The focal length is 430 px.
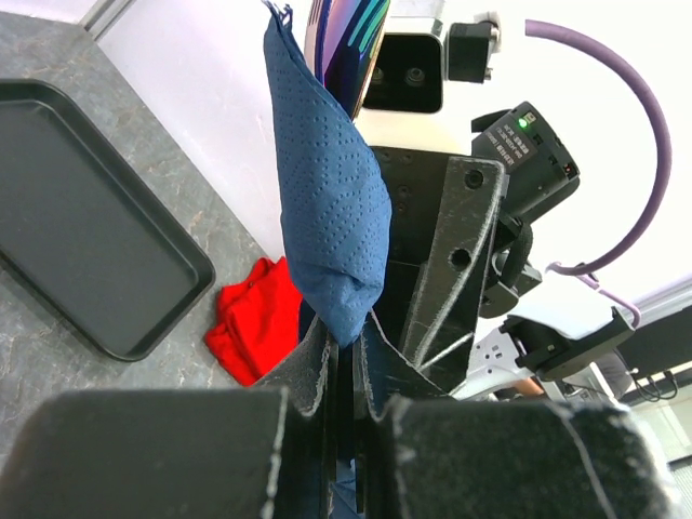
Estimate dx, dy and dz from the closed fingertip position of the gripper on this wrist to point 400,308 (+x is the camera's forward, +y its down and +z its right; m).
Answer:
(0.044, 0.003, 0.024)

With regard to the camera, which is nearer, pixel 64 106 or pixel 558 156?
pixel 558 156

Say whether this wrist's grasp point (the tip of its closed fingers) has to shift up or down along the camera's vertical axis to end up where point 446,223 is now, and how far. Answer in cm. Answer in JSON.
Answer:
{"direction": "up", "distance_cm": 3.4}

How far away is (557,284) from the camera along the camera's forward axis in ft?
1.309

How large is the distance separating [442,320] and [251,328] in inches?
20.44

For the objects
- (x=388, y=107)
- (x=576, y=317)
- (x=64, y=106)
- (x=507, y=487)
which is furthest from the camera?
(x=64, y=106)

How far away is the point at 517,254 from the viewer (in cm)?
29.4

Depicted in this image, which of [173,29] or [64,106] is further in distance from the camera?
[173,29]

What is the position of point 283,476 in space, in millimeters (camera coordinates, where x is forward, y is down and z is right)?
(40, 20, -7)

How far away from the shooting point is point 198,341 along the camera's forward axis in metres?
0.562

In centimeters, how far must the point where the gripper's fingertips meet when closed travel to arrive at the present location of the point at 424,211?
6.5

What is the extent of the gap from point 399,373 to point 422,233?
0.111m

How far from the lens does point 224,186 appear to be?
32.05 inches

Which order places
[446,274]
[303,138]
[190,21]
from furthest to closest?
[190,21]
[446,274]
[303,138]

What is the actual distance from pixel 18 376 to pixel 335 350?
1.300 feet

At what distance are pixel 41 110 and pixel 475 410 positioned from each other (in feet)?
2.252

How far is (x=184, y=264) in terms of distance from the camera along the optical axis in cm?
61.9

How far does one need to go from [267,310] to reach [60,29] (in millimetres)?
551

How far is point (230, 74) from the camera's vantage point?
74.3cm

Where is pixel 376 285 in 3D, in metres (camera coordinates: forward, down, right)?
(0.106, 0.006, 0.006)

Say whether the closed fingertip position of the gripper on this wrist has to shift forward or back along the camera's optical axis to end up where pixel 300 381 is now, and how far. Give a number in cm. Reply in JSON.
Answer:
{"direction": "back", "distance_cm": 6.6}

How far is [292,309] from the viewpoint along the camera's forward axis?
76.7cm

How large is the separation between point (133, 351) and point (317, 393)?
0.458 metres

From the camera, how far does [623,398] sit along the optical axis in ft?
3.398

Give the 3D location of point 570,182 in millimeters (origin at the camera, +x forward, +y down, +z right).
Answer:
(252, -47, 130)

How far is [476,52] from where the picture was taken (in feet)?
0.559
